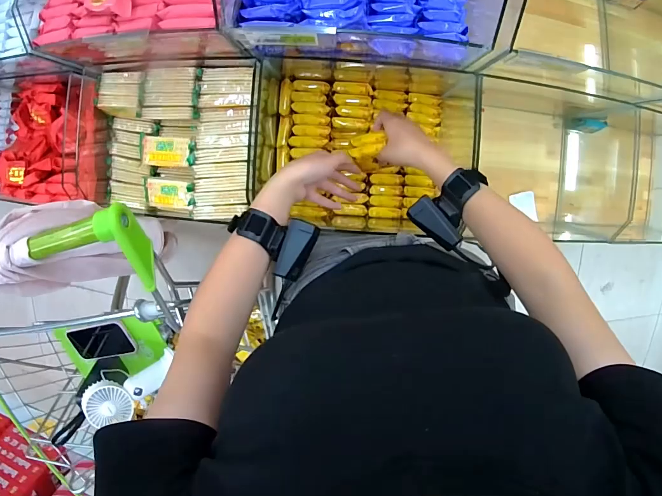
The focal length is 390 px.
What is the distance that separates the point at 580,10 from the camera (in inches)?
19.41

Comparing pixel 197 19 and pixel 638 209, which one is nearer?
pixel 197 19

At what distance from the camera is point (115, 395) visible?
525 millimetres

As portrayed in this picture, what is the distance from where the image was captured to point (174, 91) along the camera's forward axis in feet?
1.672

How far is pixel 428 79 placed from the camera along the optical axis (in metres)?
0.636

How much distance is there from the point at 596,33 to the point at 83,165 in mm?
954

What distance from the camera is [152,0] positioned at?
1.144ft

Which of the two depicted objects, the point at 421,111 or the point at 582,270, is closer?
the point at 421,111

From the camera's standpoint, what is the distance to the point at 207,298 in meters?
0.374

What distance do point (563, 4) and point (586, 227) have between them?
46.5 cm

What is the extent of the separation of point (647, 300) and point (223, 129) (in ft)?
5.776

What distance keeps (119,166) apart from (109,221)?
0.334 m

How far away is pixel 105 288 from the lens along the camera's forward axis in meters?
1.536

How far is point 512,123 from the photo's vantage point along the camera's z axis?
2.288 ft

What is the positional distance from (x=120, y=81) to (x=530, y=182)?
791mm

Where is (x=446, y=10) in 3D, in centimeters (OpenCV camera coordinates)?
(15.1, -30.4, 42.1)

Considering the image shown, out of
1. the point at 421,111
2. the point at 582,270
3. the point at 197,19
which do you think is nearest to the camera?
the point at 197,19

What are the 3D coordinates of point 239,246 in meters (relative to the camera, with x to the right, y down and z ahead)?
(-0.097, 0.000, 0.408)

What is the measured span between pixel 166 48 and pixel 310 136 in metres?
0.273

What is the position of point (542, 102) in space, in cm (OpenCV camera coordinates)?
(43.6, -28.6, 67.5)

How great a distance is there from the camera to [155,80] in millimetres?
508

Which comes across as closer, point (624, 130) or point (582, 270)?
point (624, 130)

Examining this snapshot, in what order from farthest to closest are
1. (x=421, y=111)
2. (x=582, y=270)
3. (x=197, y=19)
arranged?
(x=582, y=270) > (x=421, y=111) > (x=197, y=19)
